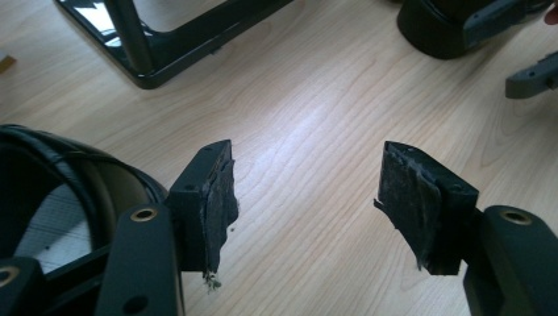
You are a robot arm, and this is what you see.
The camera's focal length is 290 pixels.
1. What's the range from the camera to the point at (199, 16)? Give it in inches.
9.4 inches.
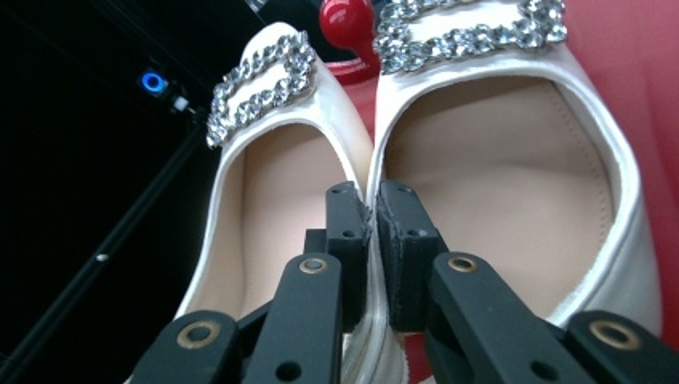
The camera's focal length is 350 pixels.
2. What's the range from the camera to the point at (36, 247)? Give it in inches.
33.6 inches.
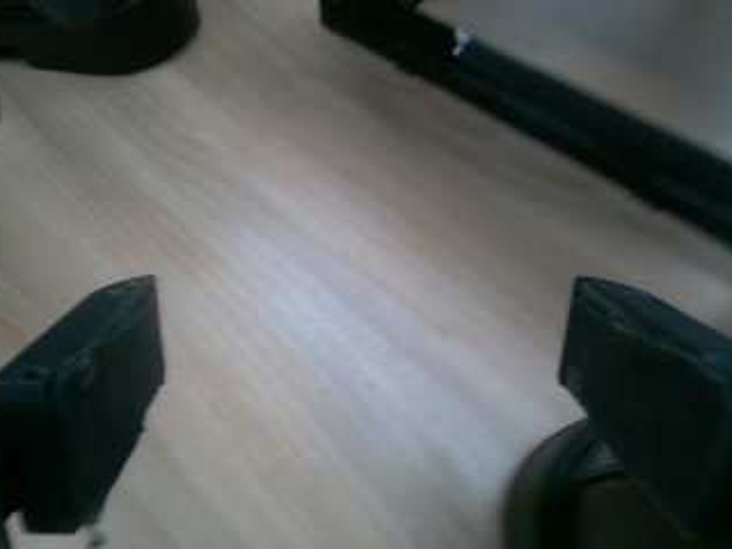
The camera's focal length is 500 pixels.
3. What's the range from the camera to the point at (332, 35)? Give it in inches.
10.8 inches.
